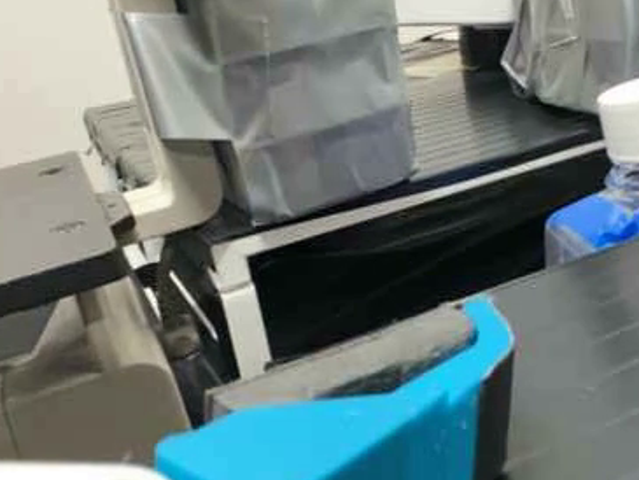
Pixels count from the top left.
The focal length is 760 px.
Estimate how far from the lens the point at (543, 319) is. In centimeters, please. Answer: 22.6 cm or so.
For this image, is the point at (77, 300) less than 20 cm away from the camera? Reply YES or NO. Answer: NO
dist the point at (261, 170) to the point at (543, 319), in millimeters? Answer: Best guess: 151 mm.
